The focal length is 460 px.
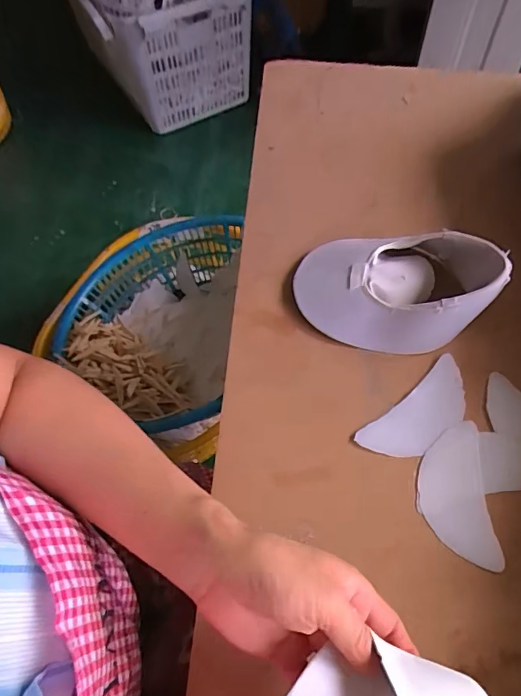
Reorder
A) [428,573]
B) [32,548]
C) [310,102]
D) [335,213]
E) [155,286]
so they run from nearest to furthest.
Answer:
[32,548]
[428,573]
[335,213]
[310,102]
[155,286]

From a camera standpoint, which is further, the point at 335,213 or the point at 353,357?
the point at 335,213

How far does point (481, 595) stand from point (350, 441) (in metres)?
0.141

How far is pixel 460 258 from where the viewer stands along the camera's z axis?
0.414m

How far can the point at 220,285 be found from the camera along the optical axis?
117.7 cm

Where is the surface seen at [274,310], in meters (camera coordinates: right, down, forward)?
(0.014, -0.032, 0.422)

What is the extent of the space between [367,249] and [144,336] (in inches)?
31.08

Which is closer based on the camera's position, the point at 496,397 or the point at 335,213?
the point at 496,397

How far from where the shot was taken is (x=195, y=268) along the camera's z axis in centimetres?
125.5

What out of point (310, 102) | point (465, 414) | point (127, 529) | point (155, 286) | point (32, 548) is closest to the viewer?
point (32, 548)

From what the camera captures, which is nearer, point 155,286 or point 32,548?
point 32,548

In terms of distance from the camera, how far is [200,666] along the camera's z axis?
11.56 inches

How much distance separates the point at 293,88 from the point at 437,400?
1.449 feet

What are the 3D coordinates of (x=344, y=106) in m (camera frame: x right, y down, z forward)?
(0.103, -0.285, 0.591)

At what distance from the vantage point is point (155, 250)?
1244 mm

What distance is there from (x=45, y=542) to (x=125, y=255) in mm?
1060

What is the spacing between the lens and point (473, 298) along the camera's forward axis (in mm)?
360

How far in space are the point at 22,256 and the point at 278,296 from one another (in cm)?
155.3

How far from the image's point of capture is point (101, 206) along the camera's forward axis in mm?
1821

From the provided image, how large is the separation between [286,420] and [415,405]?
105 mm

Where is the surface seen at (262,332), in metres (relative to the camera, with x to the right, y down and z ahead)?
(0.003, -0.012, 0.411)

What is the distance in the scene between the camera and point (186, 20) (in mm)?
1807

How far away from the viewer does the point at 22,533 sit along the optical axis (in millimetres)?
219
